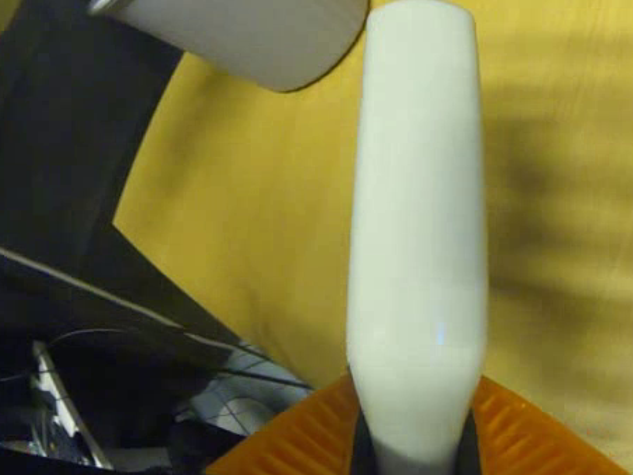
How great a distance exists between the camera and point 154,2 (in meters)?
0.31

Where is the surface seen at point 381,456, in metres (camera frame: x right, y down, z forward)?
(0.013, 0.062, 0.098)

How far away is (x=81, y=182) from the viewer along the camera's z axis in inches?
36.27

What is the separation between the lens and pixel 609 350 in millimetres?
244

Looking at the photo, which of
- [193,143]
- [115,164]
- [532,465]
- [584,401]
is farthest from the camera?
[115,164]

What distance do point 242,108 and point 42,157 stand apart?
56.5 centimetres

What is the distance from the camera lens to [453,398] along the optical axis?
0.09m

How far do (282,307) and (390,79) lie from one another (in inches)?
14.66

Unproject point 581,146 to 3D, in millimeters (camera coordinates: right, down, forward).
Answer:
(191, -73, 277)

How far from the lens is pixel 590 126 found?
0.28 m

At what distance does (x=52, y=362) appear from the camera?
111.4 centimetres

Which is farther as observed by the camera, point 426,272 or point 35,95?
point 35,95

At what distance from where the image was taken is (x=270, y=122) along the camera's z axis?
517 mm

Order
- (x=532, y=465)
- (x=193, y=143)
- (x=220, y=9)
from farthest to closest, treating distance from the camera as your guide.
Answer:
(x=193, y=143) → (x=220, y=9) → (x=532, y=465)

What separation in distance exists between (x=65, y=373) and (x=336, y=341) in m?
1.14

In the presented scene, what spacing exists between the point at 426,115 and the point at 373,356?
63 millimetres

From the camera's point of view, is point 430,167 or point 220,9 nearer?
point 430,167

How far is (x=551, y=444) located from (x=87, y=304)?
1.26 metres

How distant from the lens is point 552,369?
26.9cm

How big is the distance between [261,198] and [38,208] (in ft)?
2.30

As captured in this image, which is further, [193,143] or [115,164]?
[115,164]

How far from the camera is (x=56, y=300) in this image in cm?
106.0

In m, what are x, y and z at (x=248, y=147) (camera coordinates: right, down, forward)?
(-0.086, -0.121, 0.535)
